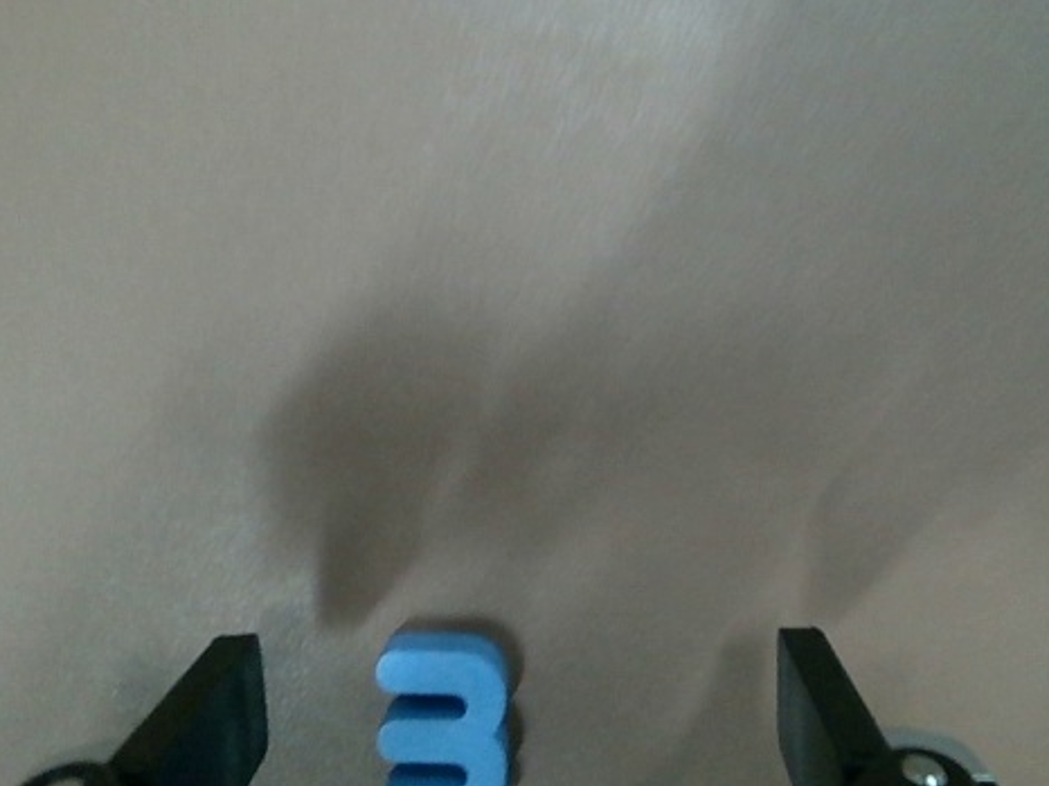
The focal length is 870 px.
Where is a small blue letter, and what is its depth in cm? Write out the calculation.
Location: (442, 737)
Endpoints: (379, 734), (505, 734)
Size in the image = 505 - 379 = 126 px
Real size ~ 2.3 cm
Depth = focal length * real size / size in the image = 870 * 2.3 / 126 = 15.9 cm
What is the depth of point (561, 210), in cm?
15.9
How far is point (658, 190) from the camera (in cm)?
15.9
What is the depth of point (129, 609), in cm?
16.8
